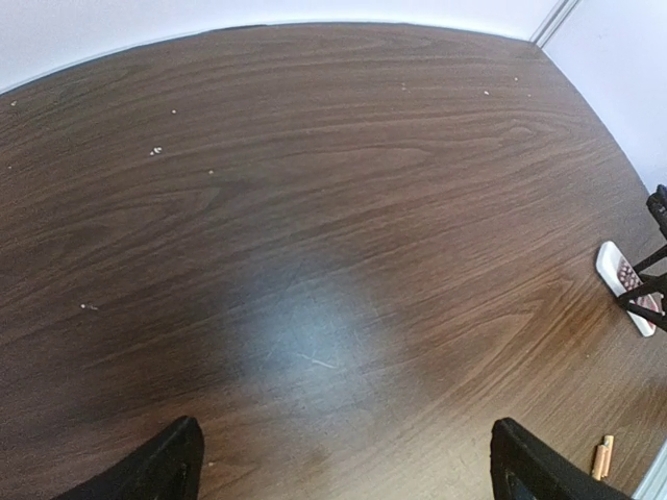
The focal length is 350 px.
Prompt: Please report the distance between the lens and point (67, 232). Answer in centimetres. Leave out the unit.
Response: 21.6

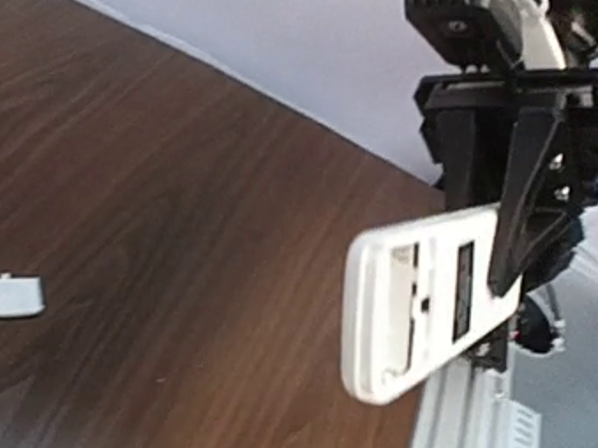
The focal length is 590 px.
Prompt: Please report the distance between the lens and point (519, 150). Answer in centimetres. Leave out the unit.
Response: 24.0

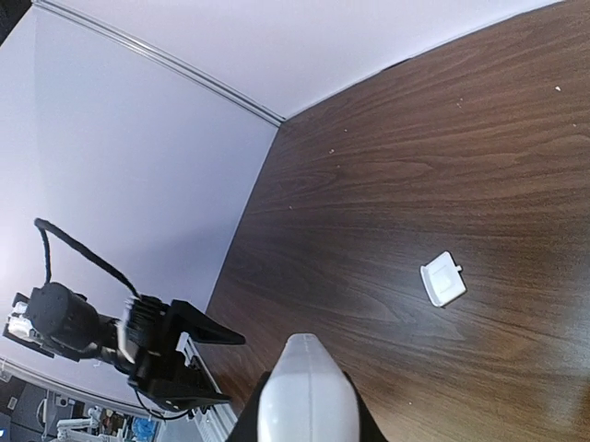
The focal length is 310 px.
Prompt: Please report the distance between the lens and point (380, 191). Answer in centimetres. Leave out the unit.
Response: 42.4

